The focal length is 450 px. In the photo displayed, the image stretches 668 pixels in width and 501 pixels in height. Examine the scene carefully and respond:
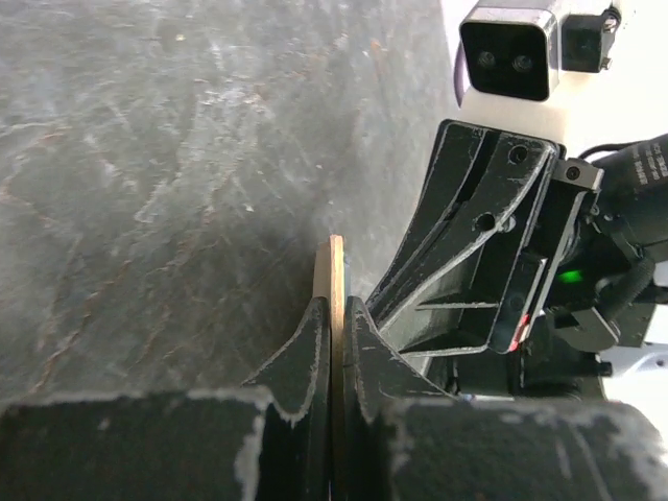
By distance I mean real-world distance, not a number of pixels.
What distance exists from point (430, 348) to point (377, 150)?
191 millimetres

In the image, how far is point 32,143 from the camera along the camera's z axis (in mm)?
130

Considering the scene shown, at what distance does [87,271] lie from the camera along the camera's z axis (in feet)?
0.47

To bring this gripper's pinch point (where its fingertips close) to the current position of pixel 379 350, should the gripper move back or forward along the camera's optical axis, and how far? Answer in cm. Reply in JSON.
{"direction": "back", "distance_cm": 5.1}

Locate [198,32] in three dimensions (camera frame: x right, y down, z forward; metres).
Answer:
(-0.056, -0.091, 0.189)

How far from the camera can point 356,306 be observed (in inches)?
5.28

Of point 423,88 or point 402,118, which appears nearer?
point 402,118

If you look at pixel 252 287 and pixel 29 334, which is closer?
pixel 29 334

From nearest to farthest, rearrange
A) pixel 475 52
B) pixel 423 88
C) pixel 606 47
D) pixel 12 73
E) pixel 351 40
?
pixel 12 73 → pixel 606 47 → pixel 475 52 → pixel 351 40 → pixel 423 88

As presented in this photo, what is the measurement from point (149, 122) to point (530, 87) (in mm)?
166

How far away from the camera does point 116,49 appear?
0.15 m

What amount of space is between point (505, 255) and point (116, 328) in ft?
0.53

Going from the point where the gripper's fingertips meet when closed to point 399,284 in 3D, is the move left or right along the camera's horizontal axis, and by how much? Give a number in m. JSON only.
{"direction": "right", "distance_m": 0.025}

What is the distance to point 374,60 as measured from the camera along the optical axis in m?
0.35

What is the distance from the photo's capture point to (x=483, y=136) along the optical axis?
0.670 feet

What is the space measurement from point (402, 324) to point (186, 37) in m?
0.14

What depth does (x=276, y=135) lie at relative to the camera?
233 mm

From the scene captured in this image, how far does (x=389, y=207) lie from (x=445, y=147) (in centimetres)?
14.9

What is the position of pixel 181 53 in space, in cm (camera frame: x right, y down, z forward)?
(-6.1, -7.8, 18.0)

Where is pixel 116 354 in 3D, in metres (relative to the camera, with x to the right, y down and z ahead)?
(-0.072, 0.034, 0.149)

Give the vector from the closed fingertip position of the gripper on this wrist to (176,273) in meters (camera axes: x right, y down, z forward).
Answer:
(-0.061, -0.010, 0.024)

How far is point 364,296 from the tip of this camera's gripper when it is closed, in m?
0.17

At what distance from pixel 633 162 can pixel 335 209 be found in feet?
0.55

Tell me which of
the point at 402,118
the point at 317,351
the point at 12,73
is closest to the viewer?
the point at 317,351

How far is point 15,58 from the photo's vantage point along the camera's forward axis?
12.7cm

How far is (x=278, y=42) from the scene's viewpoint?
238 millimetres

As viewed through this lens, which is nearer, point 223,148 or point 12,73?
point 12,73
